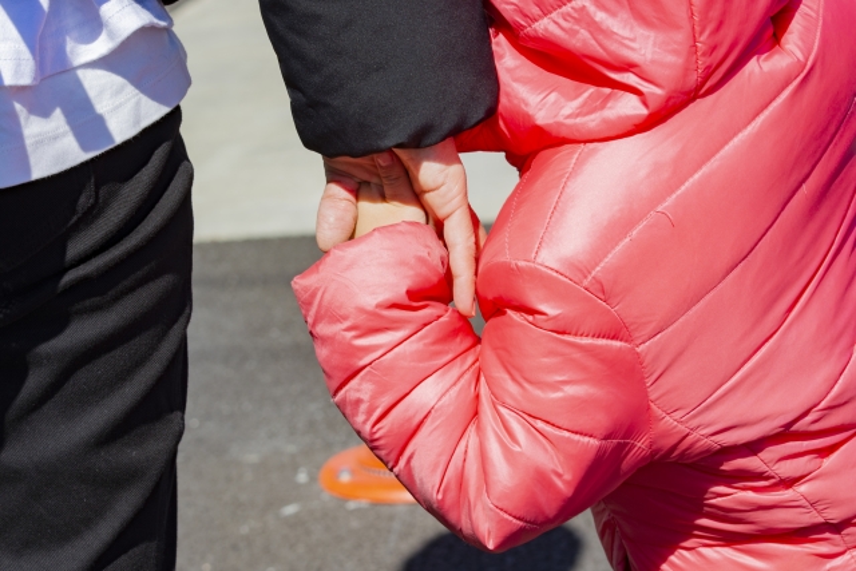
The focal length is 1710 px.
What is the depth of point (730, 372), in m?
0.98
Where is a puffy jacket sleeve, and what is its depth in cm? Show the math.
Position in the image: (472, 389)
Edges: (309, 269), (625, 478)
Size in pixels = sqrt((625 - 309)^2 + (478 - 269)^2) = 379 px
Physical size: about 22.0 cm
Distance = focal length * physical size / size in pixels = 1710 * 22.0 / 379 = 99.3 cm
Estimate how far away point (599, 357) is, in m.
0.95
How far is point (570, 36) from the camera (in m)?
0.95
